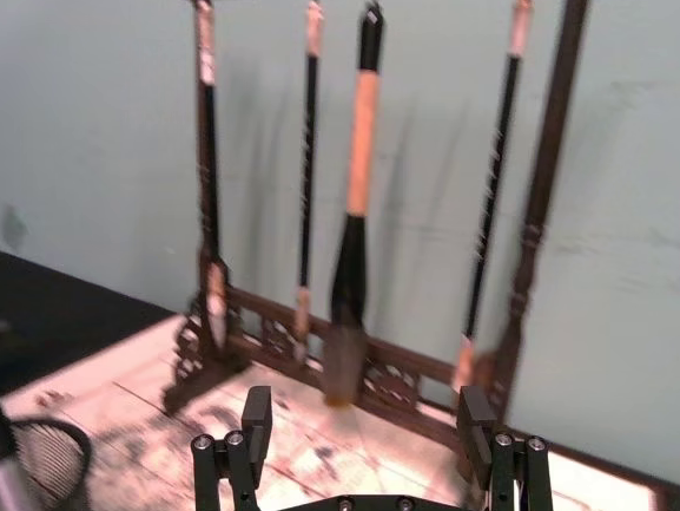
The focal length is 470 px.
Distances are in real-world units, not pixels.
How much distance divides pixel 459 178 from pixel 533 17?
126 millimetres

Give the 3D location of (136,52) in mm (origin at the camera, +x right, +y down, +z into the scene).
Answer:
(-226, -225, 512)

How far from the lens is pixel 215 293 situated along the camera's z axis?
37.2 cm

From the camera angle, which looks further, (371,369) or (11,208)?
(11,208)

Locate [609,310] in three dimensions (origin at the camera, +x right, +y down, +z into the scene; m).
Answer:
(0.207, 0.043, 0.352)

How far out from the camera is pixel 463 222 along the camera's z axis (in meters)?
0.388

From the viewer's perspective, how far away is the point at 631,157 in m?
0.320

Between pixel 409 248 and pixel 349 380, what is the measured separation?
150mm

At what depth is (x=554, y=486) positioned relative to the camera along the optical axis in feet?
1.110

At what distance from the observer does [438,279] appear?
1.349 feet

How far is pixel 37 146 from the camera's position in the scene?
637mm

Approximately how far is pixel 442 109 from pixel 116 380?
1.249 feet

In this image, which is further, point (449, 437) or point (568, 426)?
point (568, 426)

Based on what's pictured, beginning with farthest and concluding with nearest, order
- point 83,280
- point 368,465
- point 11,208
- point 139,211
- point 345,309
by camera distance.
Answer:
1. point 11,208
2. point 83,280
3. point 139,211
4. point 368,465
5. point 345,309

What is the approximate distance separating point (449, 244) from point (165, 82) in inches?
13.89

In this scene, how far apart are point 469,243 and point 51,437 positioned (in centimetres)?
31.8

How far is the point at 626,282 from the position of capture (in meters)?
0.342

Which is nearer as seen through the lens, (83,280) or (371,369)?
(371,369)

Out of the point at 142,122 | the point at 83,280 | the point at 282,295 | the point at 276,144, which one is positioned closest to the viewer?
the point at 276,144

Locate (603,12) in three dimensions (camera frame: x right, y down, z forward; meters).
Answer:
(0.177, -0.163, 0.307)

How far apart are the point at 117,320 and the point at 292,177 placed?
10.96 inches

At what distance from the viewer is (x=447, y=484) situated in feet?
1.107

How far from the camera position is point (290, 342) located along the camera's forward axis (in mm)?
370
